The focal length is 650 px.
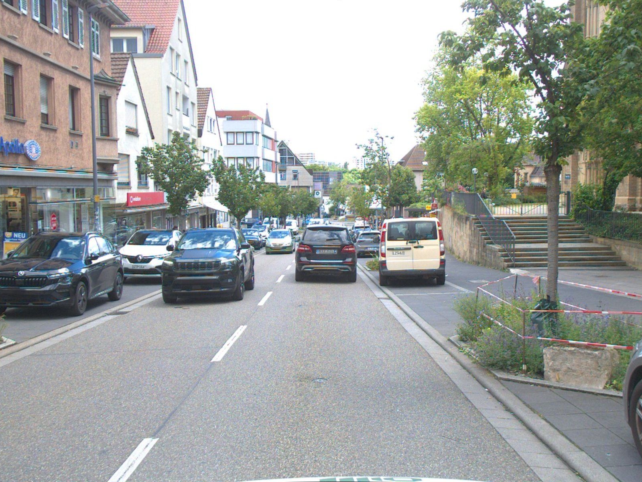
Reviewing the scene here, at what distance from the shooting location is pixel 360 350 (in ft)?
28.4

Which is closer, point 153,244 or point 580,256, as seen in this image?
point 153,244

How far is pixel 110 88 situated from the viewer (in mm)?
27216

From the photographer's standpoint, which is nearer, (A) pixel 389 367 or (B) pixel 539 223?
(A) pixel 389 367

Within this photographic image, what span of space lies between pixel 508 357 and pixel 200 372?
3415 mm

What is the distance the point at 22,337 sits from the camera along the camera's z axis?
10.1 m

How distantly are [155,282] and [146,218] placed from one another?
2105 cm

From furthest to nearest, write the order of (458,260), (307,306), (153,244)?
(458,260)
(153,244)
(307,306)

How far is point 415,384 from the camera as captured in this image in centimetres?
681

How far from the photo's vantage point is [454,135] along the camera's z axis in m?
49.8

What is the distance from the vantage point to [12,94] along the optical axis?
785 inches

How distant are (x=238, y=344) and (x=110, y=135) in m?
20.7

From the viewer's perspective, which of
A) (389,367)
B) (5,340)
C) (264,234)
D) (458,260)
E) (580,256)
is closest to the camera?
(389,367)

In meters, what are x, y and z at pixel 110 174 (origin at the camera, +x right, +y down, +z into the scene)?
(-8.93, -2.67, 27.70)

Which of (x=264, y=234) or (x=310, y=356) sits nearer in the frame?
(x=310, y=356)

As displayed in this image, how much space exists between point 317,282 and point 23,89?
1068 centimetres

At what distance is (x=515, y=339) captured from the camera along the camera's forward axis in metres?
7.24

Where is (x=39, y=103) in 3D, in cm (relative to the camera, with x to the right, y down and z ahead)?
(-913, -425, 2126)

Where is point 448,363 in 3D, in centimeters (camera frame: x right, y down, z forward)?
(156, 142, 787)

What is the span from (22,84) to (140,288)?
7426mm

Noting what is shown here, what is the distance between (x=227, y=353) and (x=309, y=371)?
1491mm

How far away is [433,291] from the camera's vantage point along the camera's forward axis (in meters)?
16.4

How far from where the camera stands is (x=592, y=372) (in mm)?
6343
